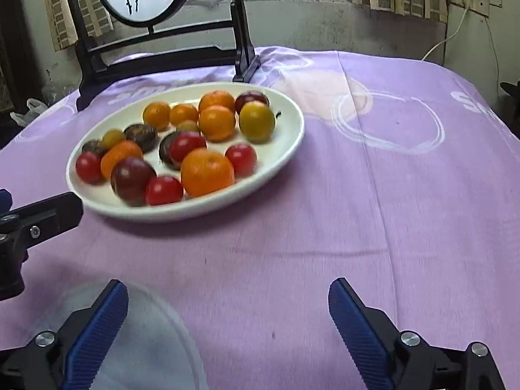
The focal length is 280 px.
The yellow-brown round fruit near (256, 119) is roughly 3.7 centimeters across.
The direct distance between the yellow-brown round fruit near (256, 119) and the orange near (206, 171) works out to 9.2 centimeters.
